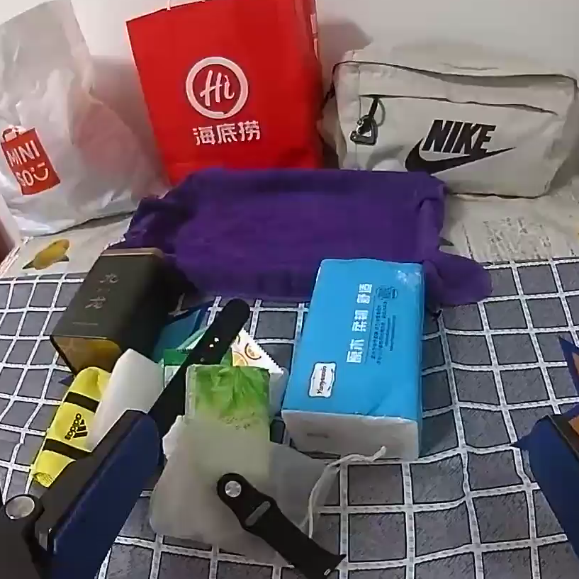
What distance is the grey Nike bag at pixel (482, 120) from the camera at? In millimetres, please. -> Around 508 millimetres.
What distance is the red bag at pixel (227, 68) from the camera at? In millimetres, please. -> Around 483 millimetres.
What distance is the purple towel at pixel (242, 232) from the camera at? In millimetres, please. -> Around 517 millimetres.
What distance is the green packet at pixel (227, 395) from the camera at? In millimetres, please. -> Around 275 millimetres.
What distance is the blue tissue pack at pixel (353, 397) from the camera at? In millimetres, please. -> Around 271 millimetres.
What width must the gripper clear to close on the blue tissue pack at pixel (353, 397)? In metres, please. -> Close to 0.088 metres.
